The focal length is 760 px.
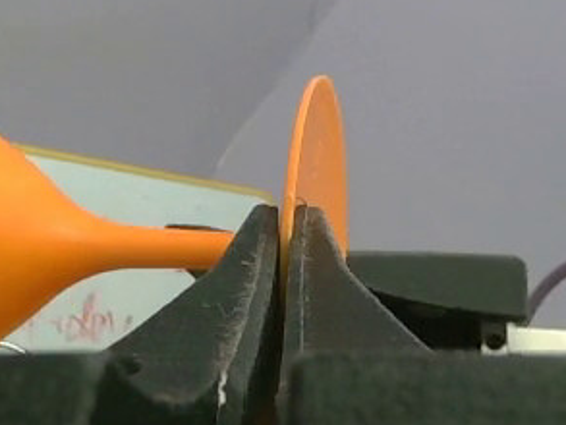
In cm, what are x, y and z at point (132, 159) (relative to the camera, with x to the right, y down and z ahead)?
(-19.7, -7.1, 100.6)

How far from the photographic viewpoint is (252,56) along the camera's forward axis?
0.989m

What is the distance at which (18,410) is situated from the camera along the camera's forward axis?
34mm

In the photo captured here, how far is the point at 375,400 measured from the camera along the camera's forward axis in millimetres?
33

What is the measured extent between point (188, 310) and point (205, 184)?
75.2 cm

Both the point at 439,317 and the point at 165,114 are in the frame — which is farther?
the point at 165,114

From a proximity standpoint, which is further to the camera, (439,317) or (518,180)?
(518,180)

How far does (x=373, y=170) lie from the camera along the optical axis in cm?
99.4

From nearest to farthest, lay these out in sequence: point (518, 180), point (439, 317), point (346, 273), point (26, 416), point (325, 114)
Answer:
point (26, 416)
point (346, 273)
point (325, 114)
point (439, 317)
point (518, 180)

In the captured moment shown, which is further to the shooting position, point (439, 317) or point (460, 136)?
point (460, 136)

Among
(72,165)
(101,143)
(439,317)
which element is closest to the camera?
(439,317)

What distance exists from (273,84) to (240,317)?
999 mm

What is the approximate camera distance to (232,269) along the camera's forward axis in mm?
110

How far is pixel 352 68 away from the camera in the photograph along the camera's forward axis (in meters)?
0.997

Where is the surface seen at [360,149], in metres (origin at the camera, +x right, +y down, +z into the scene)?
(0.103, -0.084, 1.004)

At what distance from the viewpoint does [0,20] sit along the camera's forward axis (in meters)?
0.697

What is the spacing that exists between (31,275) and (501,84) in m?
0.802

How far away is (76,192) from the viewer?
745 mm

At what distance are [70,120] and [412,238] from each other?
0.440m

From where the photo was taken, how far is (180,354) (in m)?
0.081

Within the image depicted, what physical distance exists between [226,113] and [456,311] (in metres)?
0.842

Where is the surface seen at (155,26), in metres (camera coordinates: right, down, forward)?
(-0.141, -0.207, 0.831)
